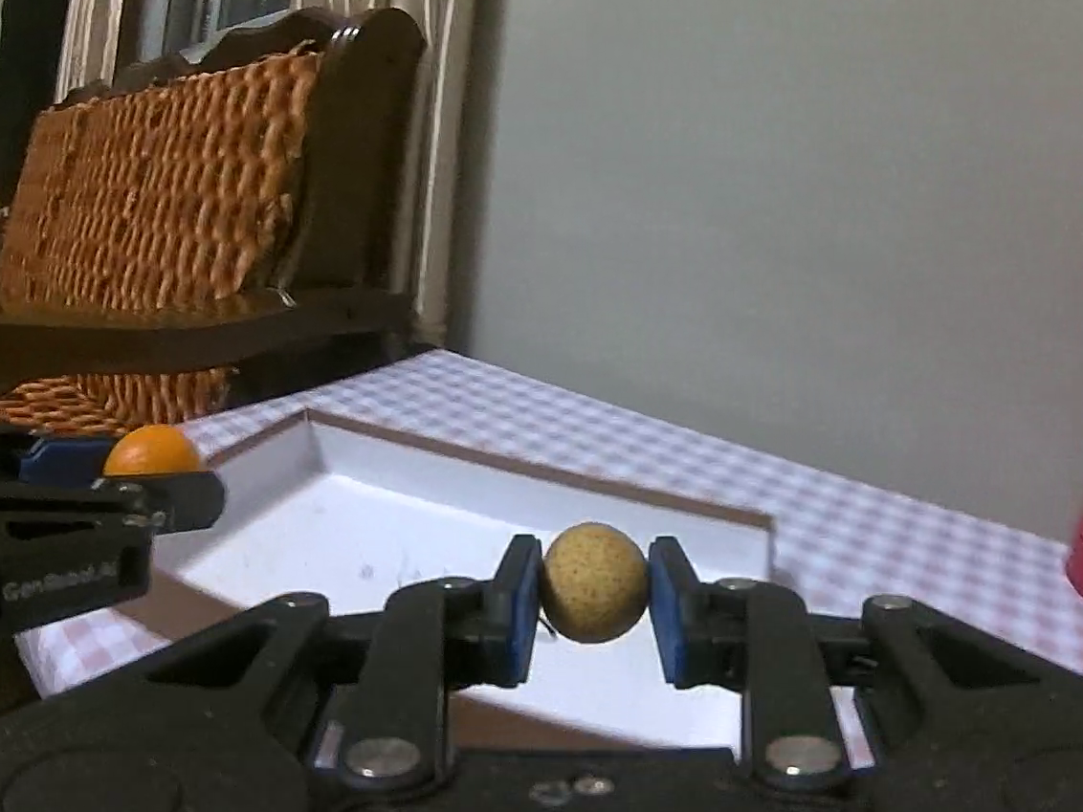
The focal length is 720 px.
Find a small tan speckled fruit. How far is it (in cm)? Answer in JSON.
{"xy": [593, 596], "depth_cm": 12.6}
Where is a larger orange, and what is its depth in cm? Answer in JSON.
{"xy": [152, 449], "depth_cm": 20.4}
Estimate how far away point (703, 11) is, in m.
0.639
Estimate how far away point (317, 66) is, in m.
0.721
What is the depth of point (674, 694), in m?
0.319
